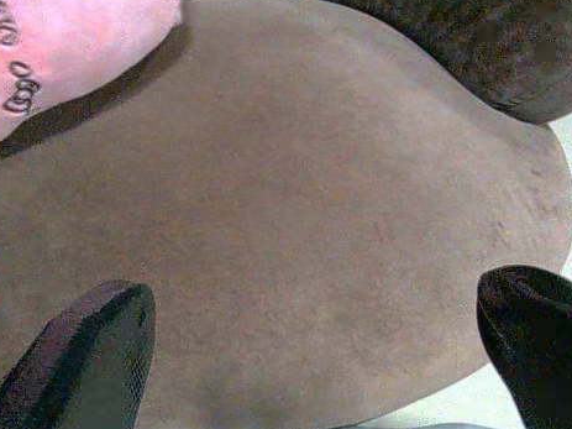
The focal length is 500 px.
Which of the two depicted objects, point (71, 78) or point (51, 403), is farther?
point (71, 78)

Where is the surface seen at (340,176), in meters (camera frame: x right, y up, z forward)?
(0.047, 0.033, 0.443)

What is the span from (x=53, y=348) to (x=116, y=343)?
0.013 metres

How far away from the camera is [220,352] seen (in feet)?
1.157

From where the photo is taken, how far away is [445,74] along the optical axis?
613 mm

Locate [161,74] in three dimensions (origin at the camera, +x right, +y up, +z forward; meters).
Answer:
(-0.118, 0.131, 0.475)

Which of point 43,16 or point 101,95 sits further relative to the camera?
point 101,95

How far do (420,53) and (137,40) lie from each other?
1.167ft

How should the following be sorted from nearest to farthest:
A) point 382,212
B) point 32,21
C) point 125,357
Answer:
point 125,357 → point 32,21 → point 382,212

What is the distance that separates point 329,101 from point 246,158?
122 millimetres

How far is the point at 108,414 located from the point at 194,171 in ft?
1.129

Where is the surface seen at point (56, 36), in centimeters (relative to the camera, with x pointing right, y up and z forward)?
(-16.4, 12.7, 35.9)

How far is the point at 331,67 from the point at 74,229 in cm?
31.4

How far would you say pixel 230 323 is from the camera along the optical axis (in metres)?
0.359

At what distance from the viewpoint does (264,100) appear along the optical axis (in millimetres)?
480

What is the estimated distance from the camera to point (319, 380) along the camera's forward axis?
0.371 metres

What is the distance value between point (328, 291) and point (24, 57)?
27.6 centimetres

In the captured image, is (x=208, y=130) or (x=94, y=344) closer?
(x=94, y=344)

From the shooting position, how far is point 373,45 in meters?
0.599

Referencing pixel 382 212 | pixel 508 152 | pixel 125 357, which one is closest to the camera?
pixel 125 357

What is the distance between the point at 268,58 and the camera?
52.2 cm

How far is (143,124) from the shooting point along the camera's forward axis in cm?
43.2

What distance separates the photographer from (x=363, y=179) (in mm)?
448
